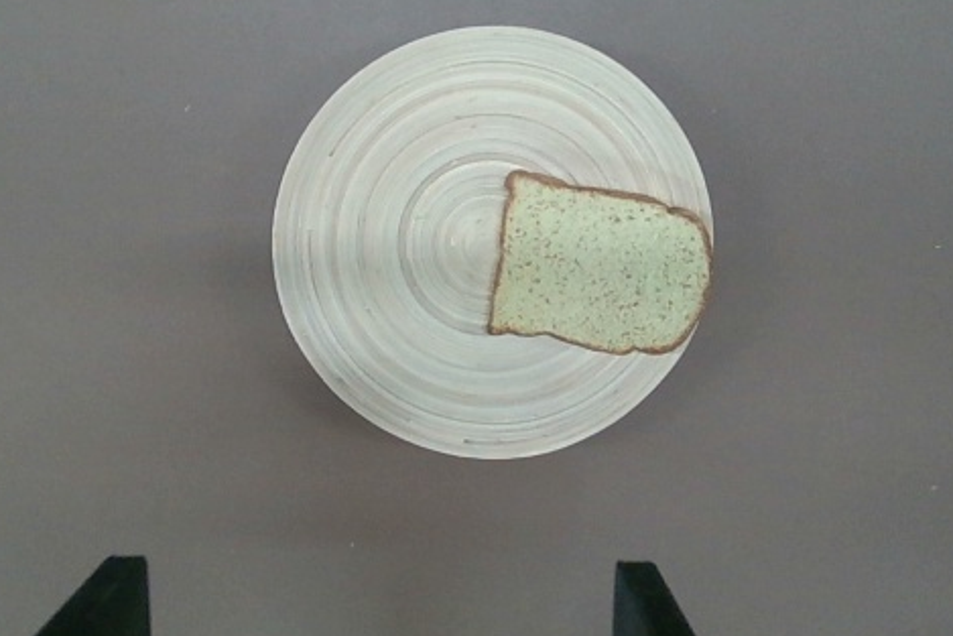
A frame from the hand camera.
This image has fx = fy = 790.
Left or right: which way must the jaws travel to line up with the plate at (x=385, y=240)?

left

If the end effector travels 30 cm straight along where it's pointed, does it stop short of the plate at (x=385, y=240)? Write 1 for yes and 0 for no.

1

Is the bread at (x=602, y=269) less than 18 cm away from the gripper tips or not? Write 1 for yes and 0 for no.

0

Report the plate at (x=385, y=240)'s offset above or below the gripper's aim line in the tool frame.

5.4 cm up

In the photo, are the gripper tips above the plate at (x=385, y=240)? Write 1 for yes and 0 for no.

0

